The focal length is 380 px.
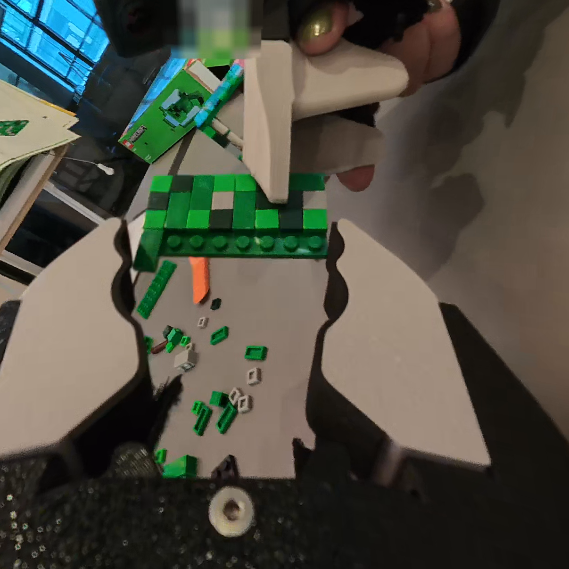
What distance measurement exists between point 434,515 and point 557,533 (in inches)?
0.71

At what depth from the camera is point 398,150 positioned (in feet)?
0.738

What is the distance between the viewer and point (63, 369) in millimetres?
69

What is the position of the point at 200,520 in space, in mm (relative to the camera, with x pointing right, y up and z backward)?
(-11, -30, -51)

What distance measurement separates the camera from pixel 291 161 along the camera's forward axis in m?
0.159

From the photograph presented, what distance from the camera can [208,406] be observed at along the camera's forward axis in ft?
0.799

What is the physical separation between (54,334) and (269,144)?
0.285ft

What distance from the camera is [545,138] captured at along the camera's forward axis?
0.168 metres

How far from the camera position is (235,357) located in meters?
0.245

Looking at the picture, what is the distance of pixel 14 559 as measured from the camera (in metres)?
0.044

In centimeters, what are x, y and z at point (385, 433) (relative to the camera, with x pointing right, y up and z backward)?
(1.5, -2.4, -6.9)

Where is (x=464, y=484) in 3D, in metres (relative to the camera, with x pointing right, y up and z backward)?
(0.025, -0.029, -0.065)

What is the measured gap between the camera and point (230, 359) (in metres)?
0.249

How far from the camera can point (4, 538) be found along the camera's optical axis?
0.149 feet

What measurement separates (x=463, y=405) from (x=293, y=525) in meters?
0.039
